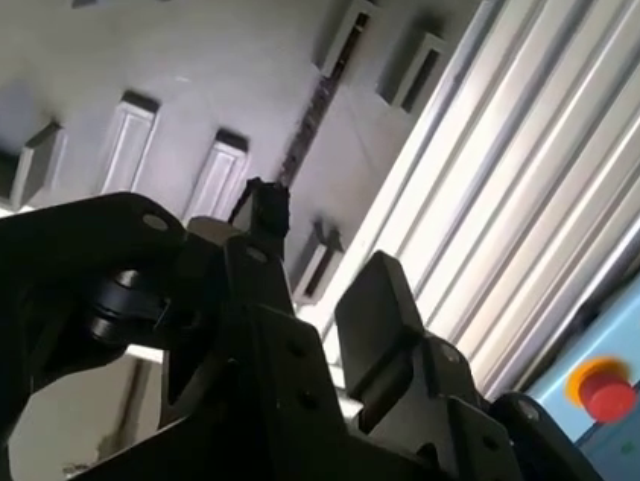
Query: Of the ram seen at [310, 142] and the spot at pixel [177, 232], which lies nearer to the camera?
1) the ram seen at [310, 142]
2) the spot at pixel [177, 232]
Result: 2) the spot at pixel [177, 232]
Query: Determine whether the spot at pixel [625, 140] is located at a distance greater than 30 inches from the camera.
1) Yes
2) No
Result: 2) No
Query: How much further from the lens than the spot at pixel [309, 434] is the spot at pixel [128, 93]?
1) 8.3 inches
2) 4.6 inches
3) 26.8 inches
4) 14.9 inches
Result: 1) 8.3 inches
